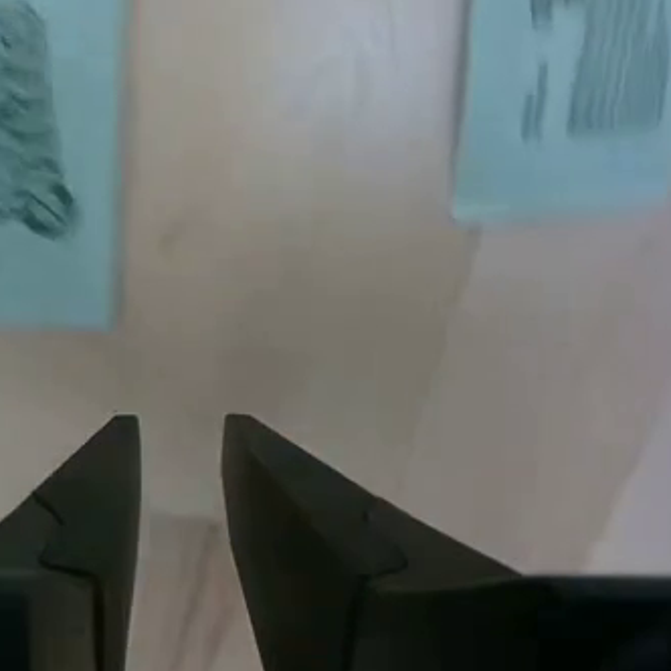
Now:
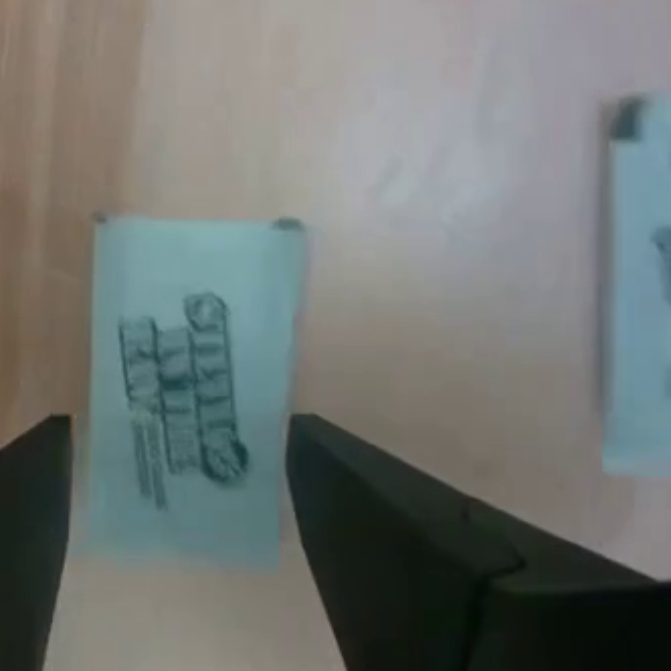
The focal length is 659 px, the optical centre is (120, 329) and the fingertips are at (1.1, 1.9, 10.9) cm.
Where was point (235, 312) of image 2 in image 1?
[49, 22]
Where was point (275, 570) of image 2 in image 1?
[106, 330]
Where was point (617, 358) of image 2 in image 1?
[472, 86]
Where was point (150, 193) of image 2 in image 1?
out of view
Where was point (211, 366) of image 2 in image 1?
[25, 94]
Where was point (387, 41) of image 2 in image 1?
out of view
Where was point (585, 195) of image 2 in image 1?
out of view
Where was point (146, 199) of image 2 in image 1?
out of view
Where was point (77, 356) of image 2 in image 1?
out of view
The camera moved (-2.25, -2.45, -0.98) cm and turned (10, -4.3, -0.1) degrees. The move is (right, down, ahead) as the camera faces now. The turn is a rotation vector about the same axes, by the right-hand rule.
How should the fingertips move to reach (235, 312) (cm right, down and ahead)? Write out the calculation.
Match in image 1: (49, 22)
Lens distortion: small
Corrected for the turn = (49, 22) rotated by (-10, 4.3, 0.1) degrees = (102, 154)
Shift in y = 154 - 312 = -158 px
Pixels from centre = 154 - 329 = -175 px
Depth = (focal length * move down - pixels from centre * move ahead) / shift = (659 * (-2.45) - (-175) * (-0.98)) / (-158) = (-1614.55 - 171.5) / (-158) = -1786.05 / (-158) = 11.3 cm
Right of the camera = (x - centre x) * depth / focal length = (235 - 120) * 11.3 / 659 = 2.0 cm
Down from the camera = (y - centre y) * depth / focal length = (312 - 329) * 11.3 / 659 = -0.3 cm
Offset = (right, down, depth) - fingertips = (2.0, -0.3, 11.3) - (1.1, 1.9, 10.9) = (0.9, -2.2, 0.4) cm
If I closed now, would that point be between the fingertips? no
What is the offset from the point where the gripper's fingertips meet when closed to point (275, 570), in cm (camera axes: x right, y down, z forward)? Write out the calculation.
Match in image 1: (106, 330)
Lens distortion: small
Corrected for the turn = (106, 330) rotated by (-10, 4.3, 0.1) degrees = (156, 446)
Shift in y = 446 - 570 = -124 px
Pixels from centre = 446 - 329 = 117 px
Depth = (focal length * move down - pixels from centre * move ahead) / shift = (659 * (-2.45) - 117 * (-0.98)) / (-124) = (-1614.55 - (-114.66)) / (-124) = -1499.89 / (-124) = 12.1 cm
Right of the camera = (x - centre x) * depth / focal length = (275 - 120) * 12.1 / 659 = 2.8 cm
Down from the camera = (y - centre y) * depth / focal length = (570 - 329) * 12.1 / 659 = 4.4 cm
Offset = (right, down, depth) - fingertips = (2.8, 4.4, 12.1) - (1.1, 1.9, 10.9) = (1.7, 2.5, 1.2) cm
If I closed now, would that point be between the fingertips? no
